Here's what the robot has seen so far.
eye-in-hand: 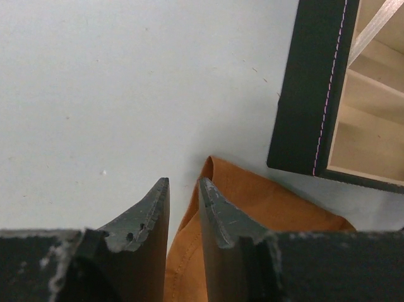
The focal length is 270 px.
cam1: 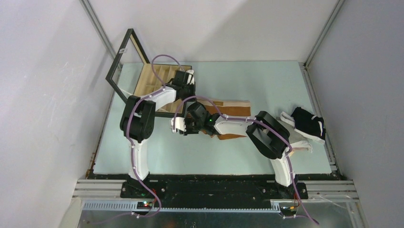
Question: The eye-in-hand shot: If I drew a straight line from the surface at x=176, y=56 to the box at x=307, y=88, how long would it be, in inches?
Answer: Estimated: 3.5 inches.

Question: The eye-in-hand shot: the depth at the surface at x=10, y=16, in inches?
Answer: I'd say 5.2 inches.

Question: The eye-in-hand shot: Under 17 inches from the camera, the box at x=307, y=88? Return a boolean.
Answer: True

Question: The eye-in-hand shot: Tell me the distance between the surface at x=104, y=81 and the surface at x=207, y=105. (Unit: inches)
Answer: The distance is about 2.6 inches.

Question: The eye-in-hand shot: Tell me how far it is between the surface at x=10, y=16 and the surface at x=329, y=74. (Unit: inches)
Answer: My estimate is 7.1 inches.

